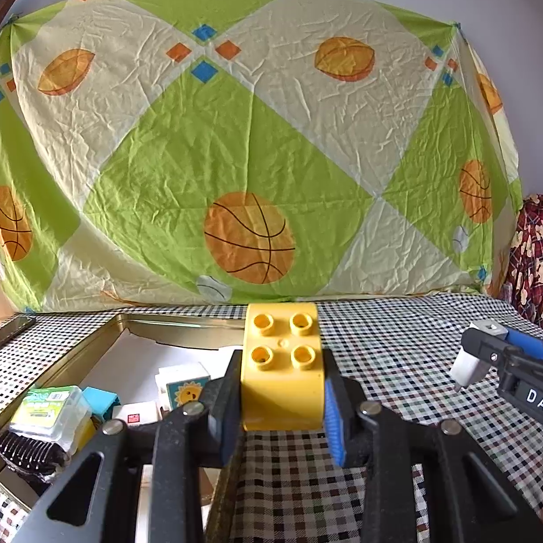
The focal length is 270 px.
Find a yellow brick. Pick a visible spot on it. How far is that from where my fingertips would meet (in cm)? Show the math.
Where the fingertips would meet: at (281, 359), depth ≈ 13.1 cm
Yellow brick: at (283, 376), depth ≈ 9.6 cm
Ahead = object depth - fingertip depth = 9.6 - 13.1 = -3.5 cm
Right of the fingertips ≈ 0.1 cm
Down from the fingertips ≈ -0.3 cm
Straight-line distance = √(ahead² + right² + down²) = √((-3.5)² + 0.1² + (-0.3)²) = 3.5 cm
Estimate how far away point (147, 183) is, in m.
0.384
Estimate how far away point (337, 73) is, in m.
0.385
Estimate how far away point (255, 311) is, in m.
0.117
